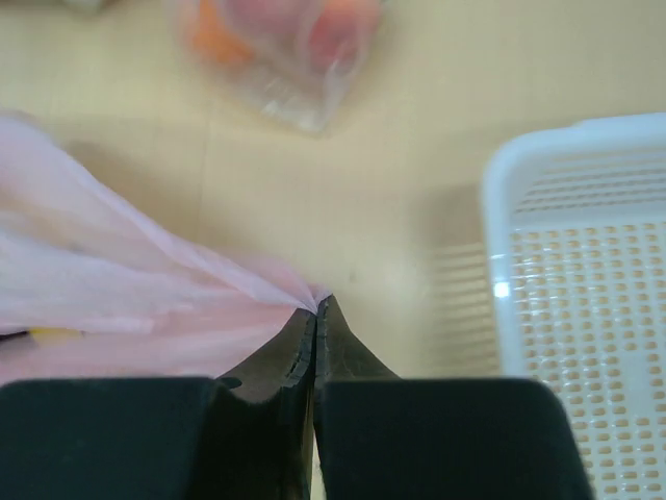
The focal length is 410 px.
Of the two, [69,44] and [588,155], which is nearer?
[588,155]

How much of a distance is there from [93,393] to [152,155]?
36.9 centimetres

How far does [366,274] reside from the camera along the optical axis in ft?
1.117

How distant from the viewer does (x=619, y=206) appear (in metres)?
0.321

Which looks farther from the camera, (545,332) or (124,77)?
(124,77)

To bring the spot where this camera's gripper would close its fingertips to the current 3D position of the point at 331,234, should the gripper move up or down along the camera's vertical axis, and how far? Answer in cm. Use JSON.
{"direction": "up", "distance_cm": 3.5}

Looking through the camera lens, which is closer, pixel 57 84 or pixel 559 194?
pixel 559 194

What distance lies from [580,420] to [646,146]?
205 millimetres

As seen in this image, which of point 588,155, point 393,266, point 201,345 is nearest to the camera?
point 588,155

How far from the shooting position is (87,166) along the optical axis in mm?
362

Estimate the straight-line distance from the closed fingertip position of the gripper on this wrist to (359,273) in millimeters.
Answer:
194

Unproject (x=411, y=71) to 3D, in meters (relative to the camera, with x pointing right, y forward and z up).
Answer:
(0.068, 0.362, 0.161)

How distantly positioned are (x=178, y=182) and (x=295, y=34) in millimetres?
160

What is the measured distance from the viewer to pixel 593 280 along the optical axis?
0.325 metres

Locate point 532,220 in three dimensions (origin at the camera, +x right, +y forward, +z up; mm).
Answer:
(158, 327, 26)

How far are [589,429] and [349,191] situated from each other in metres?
0.265

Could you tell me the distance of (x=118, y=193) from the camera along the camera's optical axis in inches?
14.08

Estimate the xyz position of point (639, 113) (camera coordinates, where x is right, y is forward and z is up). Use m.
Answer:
(0.262, 0.350, 0.121)

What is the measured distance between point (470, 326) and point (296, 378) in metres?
0.282

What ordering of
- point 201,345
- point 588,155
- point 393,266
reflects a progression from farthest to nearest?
point 393,266
point 201,345
point 588,155

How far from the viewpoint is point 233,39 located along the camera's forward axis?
0.297 m

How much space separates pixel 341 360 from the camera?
3.44 inches

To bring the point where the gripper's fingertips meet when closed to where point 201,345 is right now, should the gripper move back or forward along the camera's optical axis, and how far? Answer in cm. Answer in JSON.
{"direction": "forward", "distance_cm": 14.5}

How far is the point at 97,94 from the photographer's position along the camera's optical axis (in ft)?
1.215

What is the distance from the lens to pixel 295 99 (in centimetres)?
33.2

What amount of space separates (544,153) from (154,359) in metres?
0.293

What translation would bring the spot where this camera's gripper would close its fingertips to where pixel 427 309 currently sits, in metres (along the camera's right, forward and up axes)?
(0.080, 0.186, -0.027)
